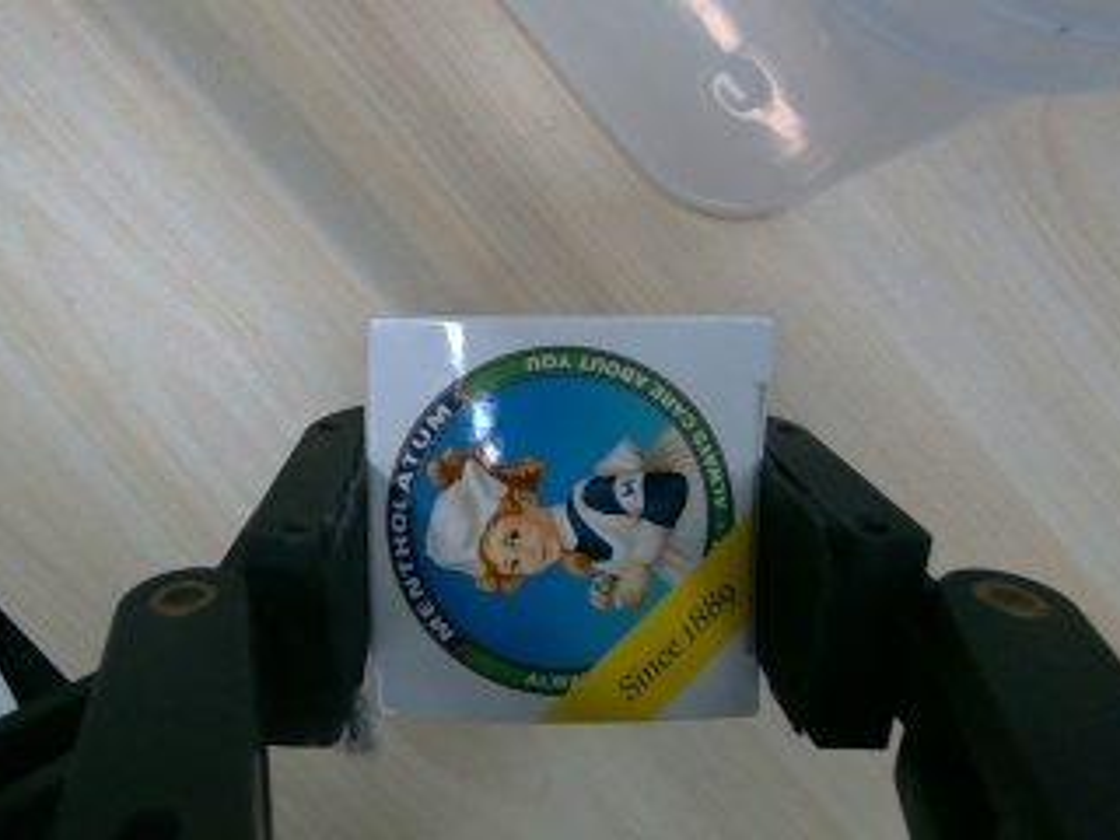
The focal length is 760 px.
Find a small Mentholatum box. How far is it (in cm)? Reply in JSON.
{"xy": [565, 428], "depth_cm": 8.5}
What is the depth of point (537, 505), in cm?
8.6
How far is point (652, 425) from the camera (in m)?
0.09
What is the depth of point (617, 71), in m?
0.17
